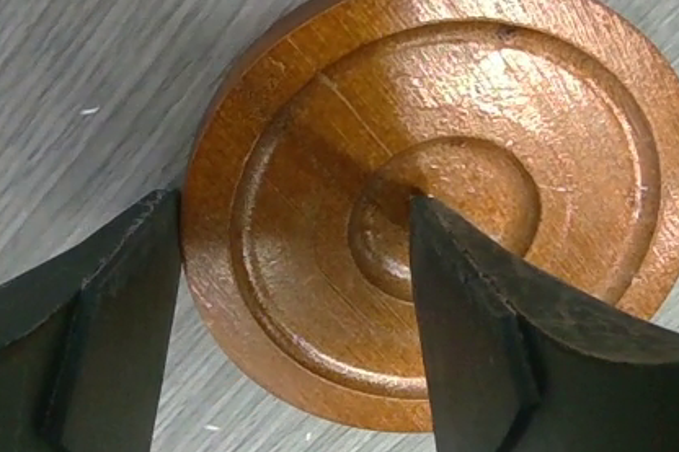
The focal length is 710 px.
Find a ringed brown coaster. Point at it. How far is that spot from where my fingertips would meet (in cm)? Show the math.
Where the fingertips would meet: pixel (293, 206), depth ≈ 14.9 cm
Ringed brown coaster: pixel (451, 84), depth ≈ 13.6 cm
Ahead = object depth − fingertip depth = 13.6 − 14.9 = -1.3 cm
Right of the fingertips ≈ 3.1 cm
Down from the fingertips ≈ -2.5 cm
Distance = √(ahead² + right² + down²) = √((-1.3)² + 3.1² + (-2.5)²) = 4.2 cm
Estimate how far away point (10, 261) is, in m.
0.152
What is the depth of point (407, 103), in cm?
13.7
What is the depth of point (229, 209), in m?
0.141
